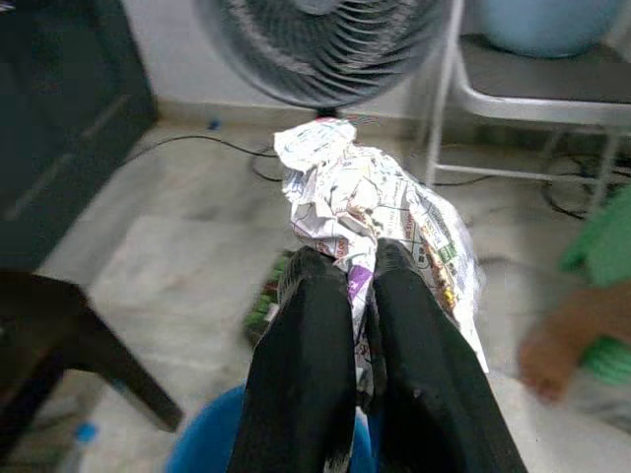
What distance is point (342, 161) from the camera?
0.10 m

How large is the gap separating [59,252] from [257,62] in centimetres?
86.5

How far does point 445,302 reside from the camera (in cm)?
9.9

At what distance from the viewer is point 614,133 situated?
2.893ft

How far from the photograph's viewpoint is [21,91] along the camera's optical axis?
0.87 m

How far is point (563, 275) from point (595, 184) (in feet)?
0.77

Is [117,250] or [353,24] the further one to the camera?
[117,250]

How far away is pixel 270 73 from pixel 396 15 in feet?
0.47

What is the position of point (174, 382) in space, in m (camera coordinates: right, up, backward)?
(-0.285, -0.297, -0.801)

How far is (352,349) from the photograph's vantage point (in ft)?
0.21

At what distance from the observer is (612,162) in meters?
0.90

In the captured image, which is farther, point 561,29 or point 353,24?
point 561,29

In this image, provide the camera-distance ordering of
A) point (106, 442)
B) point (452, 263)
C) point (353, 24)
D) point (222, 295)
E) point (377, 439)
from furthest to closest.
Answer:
point (222, 295), point (106, 442), point (353, 24), point (452, 263), point (377, 439)

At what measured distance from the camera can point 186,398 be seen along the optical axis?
2.568 feet

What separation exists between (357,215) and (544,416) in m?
0.85

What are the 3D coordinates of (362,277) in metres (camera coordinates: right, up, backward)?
(0.009, -0.008, -0.079)

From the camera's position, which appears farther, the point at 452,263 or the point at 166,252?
the point at 166,252

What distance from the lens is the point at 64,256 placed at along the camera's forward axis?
100.7 centimetres

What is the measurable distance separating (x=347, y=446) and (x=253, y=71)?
1.416ft

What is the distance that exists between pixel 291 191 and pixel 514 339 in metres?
0.89

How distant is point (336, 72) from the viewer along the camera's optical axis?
1.399 feet

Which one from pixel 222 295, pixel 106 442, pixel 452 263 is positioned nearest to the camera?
pixel 452 263

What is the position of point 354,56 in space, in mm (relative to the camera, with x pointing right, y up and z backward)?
(40, 186, -416)
